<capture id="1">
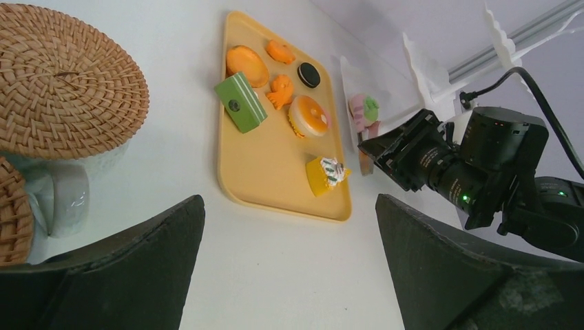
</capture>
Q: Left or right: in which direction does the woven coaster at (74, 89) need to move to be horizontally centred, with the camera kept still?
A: Right
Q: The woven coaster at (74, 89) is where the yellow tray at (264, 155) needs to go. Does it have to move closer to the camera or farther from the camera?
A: Closer
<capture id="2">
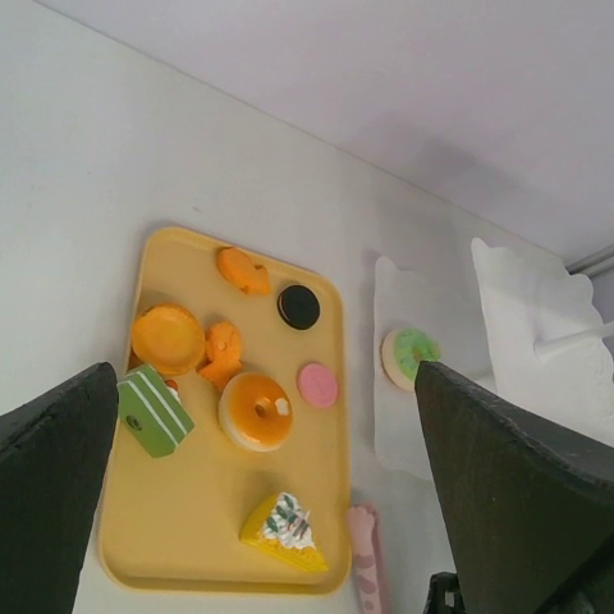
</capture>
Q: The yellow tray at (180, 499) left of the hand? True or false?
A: True
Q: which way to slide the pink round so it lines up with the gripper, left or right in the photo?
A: Left
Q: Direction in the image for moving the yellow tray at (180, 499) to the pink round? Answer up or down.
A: Up
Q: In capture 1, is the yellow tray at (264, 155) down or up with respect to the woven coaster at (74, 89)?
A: Down
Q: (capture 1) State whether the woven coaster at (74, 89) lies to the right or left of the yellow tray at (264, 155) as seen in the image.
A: Left
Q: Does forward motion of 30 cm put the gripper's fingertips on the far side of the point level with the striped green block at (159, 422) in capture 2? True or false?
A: True
